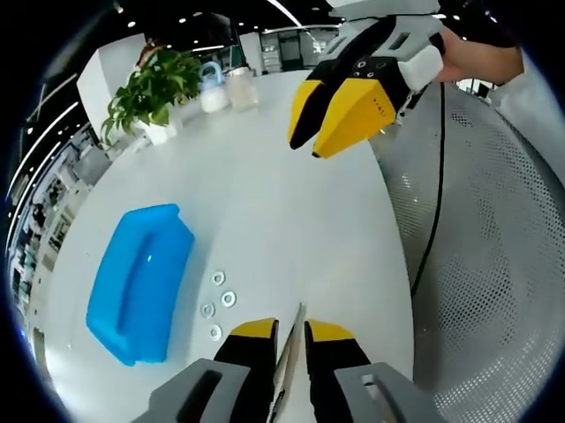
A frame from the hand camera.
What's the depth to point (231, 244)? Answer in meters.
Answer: 0.197
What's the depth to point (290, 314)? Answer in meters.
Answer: 0.148
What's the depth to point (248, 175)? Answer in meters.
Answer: 0.264
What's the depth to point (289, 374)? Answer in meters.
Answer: 0.115
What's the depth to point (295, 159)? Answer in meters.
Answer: 0.274
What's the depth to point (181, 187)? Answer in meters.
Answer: 0.281
